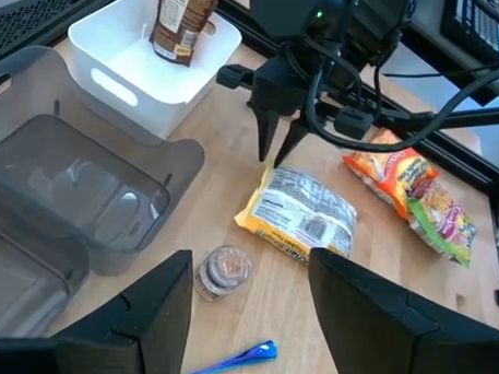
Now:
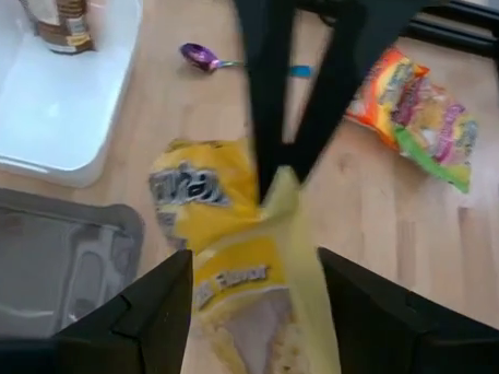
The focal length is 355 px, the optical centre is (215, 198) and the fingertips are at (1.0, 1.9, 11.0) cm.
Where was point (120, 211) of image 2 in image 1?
[185, 148]
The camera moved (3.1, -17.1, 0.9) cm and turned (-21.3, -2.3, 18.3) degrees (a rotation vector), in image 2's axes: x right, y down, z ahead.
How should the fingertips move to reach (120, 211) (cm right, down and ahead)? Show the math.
Same point in image 1: (185, 148)
Lens distortion: small
With the camera's turn undone = (185, 148) rotated by (21.3, 2.3, -18.3) degrees = (158, 14)
Disparity in y = 14 - 211 = -197 px
Pixels from centre = 14 - 198 = -184 px
Depth = (focal length * move down - pixels from centre * move ahead) / disparity = (355 * (-17.1) - (-184) * 0.9) / (-197) = (-6070.5 - (-165.6)) / (-197) = -5904.9 / (-197) = 30.0 cm
Right of the camera = (x - centre x) * depth / focal length = (120 - 215) * 30.0 / 355 = -8.0 cm
Down from the camera = (y - centre y) * depth / focal length = (211 - 198) * 30.0 / 355 = 1.1 cm
From the fingertips = (right, down, depth) - fingertips = (-8.0, 1.1, 30.0) - (1.0, 1.9, 11.0) = (-9.0, -0.8, 19.0) cm
Would the fingertips close on that exact spot? no
